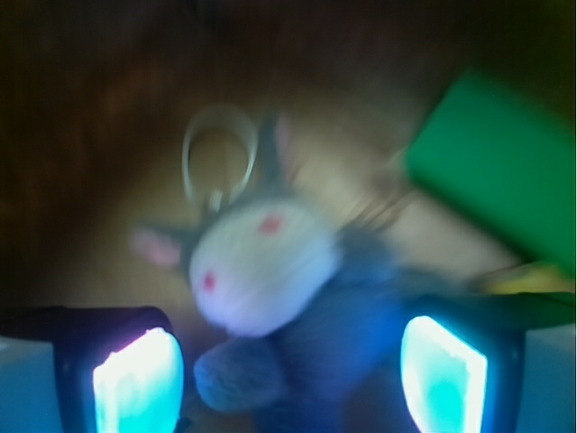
**Please tell me the depth of the spot at 160,107 as seen from the camera.
A. 5 cm
B. 11 cm
C. 23 cm**
B

**Please tell me the depth of the spot at 204,67 as seen from the camera.
A. 11 cm
B. 2 cm
C. 5 cm**
A

**Please tell me the depth of the spot at 339,149 as seen from the camera.
A. 9 cm
B. 17 cm**
A

**Please tell me the depth of the spot at 97,220 as seen from the camera.
A. 11 cm
B. 18 cm
C. 6 cm**
A

